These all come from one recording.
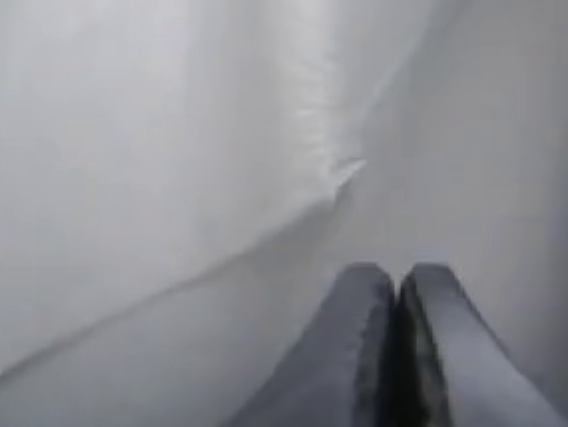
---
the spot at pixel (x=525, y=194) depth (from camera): 87 centimeters.
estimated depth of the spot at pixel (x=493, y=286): 89 centimeters.
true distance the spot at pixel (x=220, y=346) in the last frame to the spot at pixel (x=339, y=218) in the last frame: 16 centimeters.
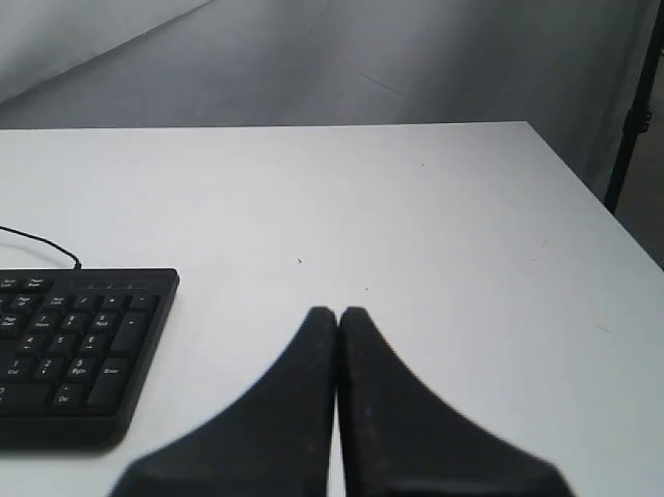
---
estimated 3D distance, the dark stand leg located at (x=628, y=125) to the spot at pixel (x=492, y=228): 54 centimeters.
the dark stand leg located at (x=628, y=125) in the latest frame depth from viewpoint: 86 centimeters.
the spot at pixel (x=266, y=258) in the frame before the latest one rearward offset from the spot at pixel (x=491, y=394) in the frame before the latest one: 81 centimeters.
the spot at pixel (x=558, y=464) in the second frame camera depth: 28 centimeters.
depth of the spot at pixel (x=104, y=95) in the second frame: 86 centimeters.
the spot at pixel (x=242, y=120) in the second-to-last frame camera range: 88 centimeters.
